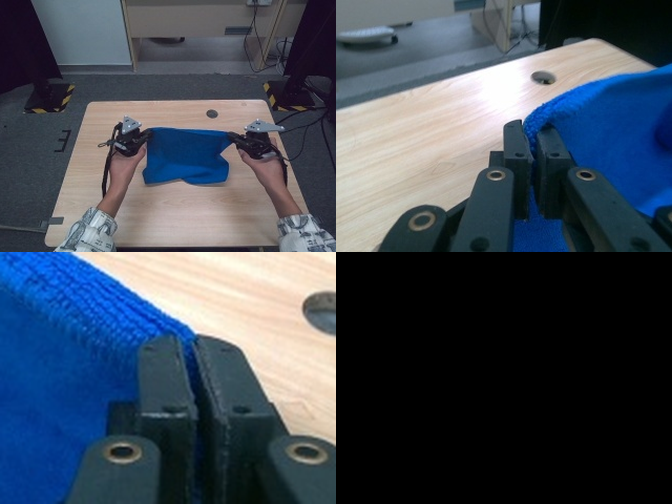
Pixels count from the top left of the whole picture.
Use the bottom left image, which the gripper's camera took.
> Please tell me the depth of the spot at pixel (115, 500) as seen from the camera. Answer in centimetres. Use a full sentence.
From the lens, the spot at pixel (115, 500) is about 6.3 centimetres away.
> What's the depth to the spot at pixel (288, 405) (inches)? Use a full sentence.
The estimated depth of the spot at pixel (288, 405) from the camera is 11.9 inches.
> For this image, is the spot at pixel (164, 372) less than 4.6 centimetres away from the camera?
no
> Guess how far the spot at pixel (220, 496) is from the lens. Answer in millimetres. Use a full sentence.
From the lens, the spot at pixel (220, 496) is about 82 millimetres away.
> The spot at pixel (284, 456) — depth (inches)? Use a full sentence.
The camera is separated from the spot at pixel (284, 456) by 2.9 inches.
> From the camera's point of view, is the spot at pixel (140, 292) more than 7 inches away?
yes
